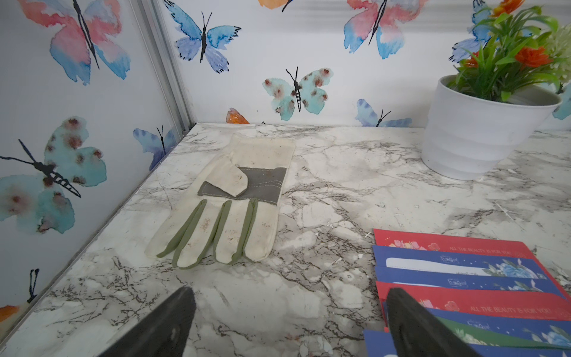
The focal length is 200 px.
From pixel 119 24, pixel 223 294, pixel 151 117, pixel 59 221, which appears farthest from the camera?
pixel 151 117

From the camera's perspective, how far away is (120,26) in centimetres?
34.4

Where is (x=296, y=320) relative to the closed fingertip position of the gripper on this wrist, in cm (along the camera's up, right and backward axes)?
(-5.9, 0.7, -7.4)

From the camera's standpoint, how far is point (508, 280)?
0.625ft

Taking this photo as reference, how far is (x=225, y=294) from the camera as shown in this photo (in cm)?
18.5

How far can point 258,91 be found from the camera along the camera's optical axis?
45.0cm

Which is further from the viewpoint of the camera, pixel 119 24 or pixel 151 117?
pixel 151 117

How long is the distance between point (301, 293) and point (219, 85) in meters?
0.43

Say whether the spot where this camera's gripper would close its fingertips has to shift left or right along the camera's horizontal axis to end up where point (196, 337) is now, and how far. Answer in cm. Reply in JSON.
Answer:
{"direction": "left", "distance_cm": 7.4}

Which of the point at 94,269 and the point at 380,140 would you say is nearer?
the point at 94,269

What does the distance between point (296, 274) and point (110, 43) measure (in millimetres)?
446

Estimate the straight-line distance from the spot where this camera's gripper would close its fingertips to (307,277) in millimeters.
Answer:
110

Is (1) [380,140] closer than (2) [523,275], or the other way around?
(2) [523,275]

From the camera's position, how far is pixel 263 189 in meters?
0.28

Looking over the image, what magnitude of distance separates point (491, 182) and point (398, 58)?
26.4 cm

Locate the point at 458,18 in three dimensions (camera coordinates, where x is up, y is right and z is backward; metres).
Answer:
(0.271, 0.301, -0.354)

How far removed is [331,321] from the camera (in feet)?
0.56

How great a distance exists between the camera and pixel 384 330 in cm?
16.3

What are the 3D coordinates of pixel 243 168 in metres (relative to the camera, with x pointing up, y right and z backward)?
(0.020, -0.071, -0.317)

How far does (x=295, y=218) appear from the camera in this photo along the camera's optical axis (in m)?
0.25

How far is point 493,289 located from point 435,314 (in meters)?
0.07

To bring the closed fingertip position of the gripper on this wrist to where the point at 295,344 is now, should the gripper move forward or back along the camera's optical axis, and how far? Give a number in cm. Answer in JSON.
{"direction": "forward", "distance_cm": 6.3}

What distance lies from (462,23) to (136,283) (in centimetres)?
60.5

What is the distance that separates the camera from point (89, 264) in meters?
0.21

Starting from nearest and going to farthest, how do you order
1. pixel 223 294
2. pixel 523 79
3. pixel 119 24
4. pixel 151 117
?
1. pixel 223 294
2. pixel 523 79
3. pixel 119 24
4. pixel 151 117

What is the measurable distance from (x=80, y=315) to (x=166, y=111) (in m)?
0.40

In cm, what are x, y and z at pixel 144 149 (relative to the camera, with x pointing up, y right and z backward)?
(6.1, -29.2, -40.4)
